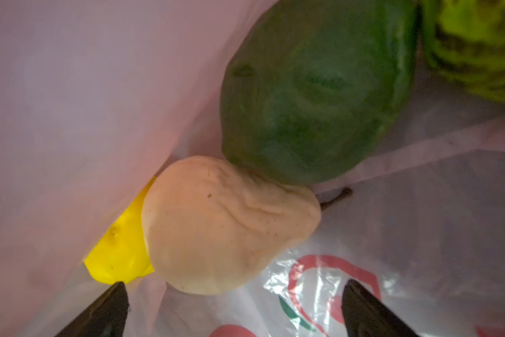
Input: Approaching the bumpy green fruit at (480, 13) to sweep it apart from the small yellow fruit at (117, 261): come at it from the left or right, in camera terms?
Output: left
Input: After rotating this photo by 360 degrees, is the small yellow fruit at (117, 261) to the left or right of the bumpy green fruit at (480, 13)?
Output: left
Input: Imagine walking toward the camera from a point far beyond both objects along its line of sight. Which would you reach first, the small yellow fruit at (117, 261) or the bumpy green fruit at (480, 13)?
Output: the small yellow fruit
